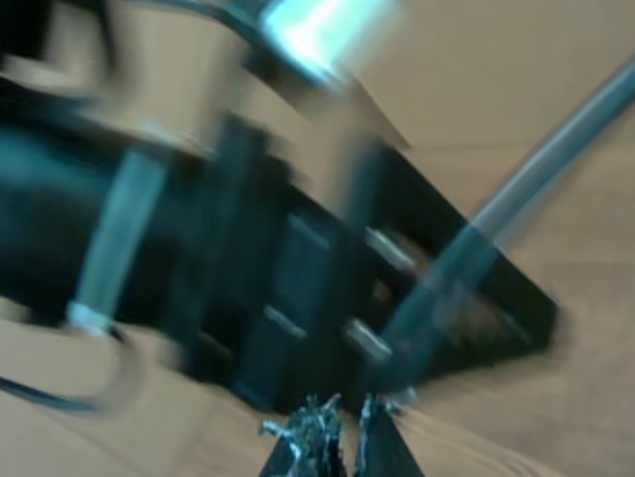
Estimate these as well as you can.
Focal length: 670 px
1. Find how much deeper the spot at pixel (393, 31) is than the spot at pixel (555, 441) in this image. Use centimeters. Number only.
25.4
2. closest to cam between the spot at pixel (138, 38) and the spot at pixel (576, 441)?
spot at pixel (576, 441)
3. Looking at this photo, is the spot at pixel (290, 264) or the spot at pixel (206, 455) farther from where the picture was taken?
spot at pixel (206, 455)
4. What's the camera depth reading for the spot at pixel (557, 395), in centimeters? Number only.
60.0
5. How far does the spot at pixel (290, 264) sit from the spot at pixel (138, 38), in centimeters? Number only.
80.3
